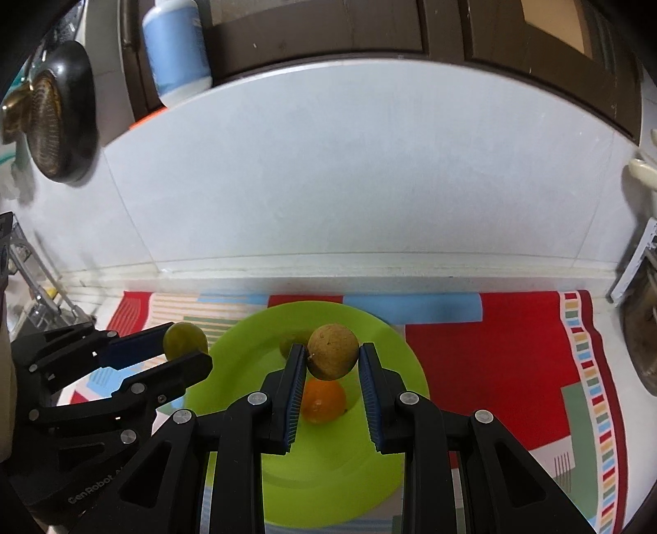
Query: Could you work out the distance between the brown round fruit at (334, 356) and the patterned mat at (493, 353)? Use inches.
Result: 7.7 in.
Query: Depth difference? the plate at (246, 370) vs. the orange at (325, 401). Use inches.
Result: 2.1 in.
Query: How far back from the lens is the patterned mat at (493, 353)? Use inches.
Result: 8.3 in.
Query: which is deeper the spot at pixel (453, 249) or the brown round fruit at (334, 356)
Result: The spot at pixel (453, 249).
